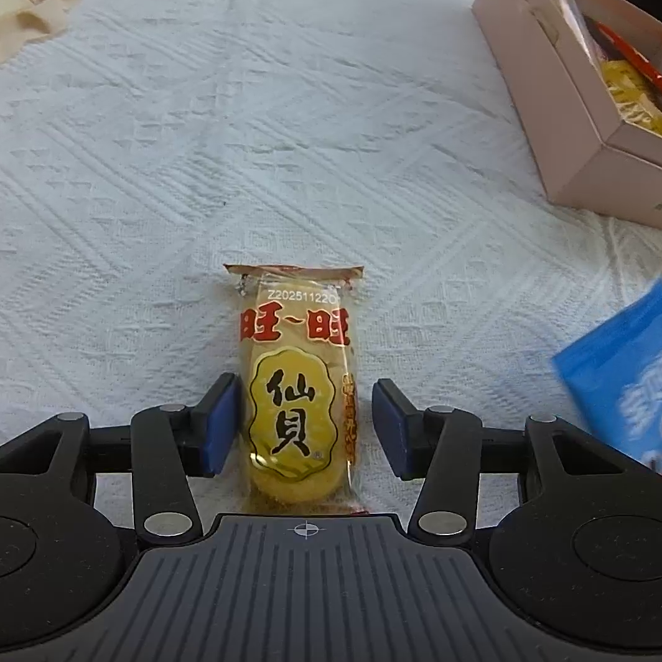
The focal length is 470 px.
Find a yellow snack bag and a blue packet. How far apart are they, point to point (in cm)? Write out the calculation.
Yellow snack bag: pixel (297, 372), depth ≈ 13.7 cm
Blue packet: pixel (646, 392), depth ≈ 13.9 cm
Offset across the image ≈ 13.4 cm
Depth offset = 13.9 − 13.7 = 0.2 cm
Distance = √(offset across the image² + depth offset²) = √(13.4² + 0.2²) = 13.4 cm
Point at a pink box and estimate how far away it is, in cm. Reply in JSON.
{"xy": [598, 162], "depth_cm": 19.5}
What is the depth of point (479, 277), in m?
0.202
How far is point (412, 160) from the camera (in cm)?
22.5
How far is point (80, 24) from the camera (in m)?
0.236
